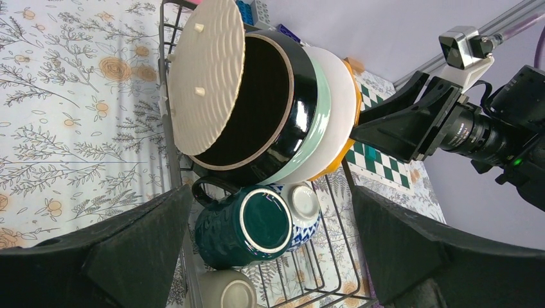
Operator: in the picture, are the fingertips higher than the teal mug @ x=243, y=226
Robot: yes
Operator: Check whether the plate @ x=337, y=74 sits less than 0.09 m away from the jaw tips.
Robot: no
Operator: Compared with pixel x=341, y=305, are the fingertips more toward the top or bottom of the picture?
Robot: top
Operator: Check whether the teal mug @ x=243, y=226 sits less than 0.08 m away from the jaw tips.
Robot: no
